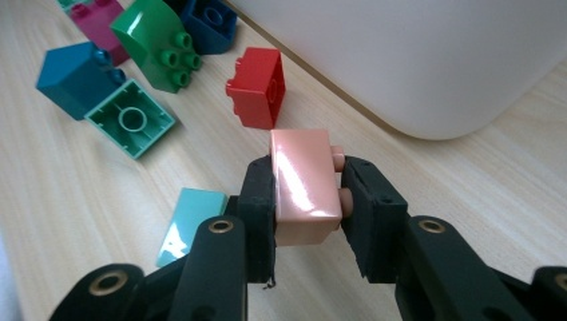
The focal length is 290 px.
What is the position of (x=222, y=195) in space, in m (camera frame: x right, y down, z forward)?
(-0.024, 0.014, 0.118)

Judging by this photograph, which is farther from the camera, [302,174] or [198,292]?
[302,174]

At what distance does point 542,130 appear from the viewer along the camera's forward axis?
0.490ft

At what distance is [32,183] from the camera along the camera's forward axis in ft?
0.55

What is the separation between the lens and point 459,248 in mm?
61

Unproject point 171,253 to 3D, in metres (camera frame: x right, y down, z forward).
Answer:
(-0.034, 0.029, 0.089)

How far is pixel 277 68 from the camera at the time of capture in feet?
0.50

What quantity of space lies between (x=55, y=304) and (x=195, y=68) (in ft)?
0.49

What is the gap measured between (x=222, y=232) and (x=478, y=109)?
11.5 centimetres

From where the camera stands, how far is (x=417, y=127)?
0.14m

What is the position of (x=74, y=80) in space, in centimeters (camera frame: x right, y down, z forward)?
(-12.1, -4.6, 16.8)

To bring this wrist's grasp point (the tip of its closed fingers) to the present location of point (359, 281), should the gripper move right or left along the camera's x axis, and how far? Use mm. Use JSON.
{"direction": "right", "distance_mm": 24}

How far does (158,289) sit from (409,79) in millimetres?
117

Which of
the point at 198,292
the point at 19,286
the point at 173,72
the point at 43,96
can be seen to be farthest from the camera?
the point at 43,96

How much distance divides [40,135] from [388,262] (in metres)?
0.22

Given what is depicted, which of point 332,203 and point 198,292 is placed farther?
point 332,203

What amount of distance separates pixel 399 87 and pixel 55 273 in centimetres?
18.5

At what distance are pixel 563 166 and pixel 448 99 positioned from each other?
0.247 ft

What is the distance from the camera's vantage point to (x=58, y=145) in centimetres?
18.0

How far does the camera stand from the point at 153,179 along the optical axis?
0.526ft

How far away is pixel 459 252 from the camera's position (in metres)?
0.06

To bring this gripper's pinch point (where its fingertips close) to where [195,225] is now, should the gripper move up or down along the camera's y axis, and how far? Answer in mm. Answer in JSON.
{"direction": "down", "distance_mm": 19}

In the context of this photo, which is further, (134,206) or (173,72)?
(173,72)

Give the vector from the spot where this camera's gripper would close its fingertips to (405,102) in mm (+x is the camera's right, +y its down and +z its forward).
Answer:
(47, -33, 19)

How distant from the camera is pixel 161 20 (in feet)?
0.54

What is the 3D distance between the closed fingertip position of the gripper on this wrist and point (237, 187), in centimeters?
5.2

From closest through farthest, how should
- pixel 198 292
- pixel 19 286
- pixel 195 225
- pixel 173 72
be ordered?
pixel 198 292
pixel 195 225
pixel 19 286
pixel 173 72
